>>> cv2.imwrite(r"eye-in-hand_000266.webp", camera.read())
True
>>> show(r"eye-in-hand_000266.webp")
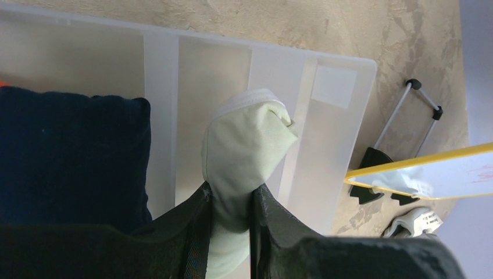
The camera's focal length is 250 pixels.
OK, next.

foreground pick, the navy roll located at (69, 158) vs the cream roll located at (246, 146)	The navy roll.
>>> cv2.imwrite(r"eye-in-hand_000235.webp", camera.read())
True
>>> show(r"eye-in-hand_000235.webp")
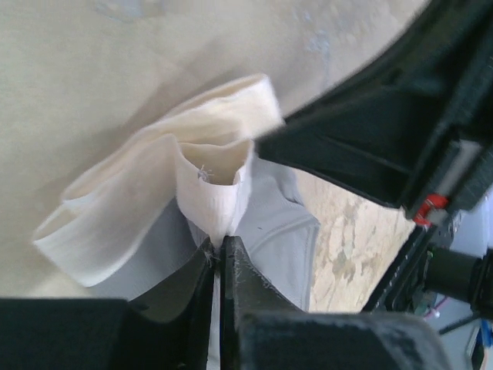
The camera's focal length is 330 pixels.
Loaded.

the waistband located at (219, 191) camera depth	12.6 centimeters.
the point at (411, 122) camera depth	14.9 centimeters.
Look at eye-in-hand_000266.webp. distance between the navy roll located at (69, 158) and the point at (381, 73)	29.8 centimeters.
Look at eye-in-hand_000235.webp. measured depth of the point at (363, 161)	17.1 centimeters.
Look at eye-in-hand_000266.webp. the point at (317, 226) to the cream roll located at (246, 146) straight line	15.8 centimeters.
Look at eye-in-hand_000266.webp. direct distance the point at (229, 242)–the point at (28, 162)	9.1 centimeters.
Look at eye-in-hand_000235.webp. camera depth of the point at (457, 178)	13.7 centimeters.
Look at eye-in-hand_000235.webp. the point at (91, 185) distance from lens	15.7 centimeters.
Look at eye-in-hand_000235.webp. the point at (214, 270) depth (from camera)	11.5 centimeters.
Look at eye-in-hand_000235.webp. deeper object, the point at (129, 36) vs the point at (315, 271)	The point at (315, 271).
